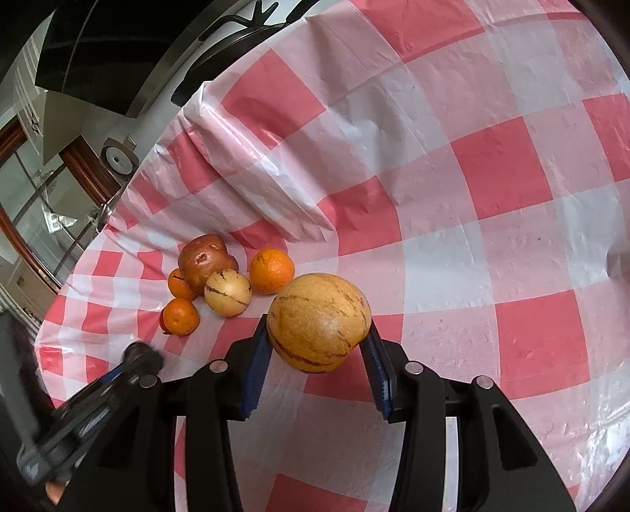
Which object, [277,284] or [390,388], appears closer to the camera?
[390,388]

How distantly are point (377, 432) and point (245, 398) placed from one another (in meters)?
0.077

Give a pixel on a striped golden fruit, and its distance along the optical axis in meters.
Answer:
(319, 321), 0.093 meters

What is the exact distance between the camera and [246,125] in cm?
14.4

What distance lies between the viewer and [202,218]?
0.236 metres

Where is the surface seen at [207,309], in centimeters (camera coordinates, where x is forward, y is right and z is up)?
(25.7, -12.5, -5.5)

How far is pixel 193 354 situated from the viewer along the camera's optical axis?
215 mm

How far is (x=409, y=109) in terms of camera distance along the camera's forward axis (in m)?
0.112

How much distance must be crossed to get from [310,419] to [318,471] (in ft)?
0.111

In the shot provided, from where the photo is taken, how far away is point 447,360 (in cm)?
10.6

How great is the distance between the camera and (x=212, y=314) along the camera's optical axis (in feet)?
0.801

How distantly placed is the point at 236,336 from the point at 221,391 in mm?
145

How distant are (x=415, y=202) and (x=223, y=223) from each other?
0.181 m

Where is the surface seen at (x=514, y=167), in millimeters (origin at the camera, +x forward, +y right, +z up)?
(102, 121, 58)

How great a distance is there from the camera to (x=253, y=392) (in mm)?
72

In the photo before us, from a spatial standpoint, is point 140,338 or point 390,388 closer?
point 390,388

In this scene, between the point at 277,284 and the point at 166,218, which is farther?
the point at 166,218

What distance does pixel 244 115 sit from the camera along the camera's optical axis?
0.455ft
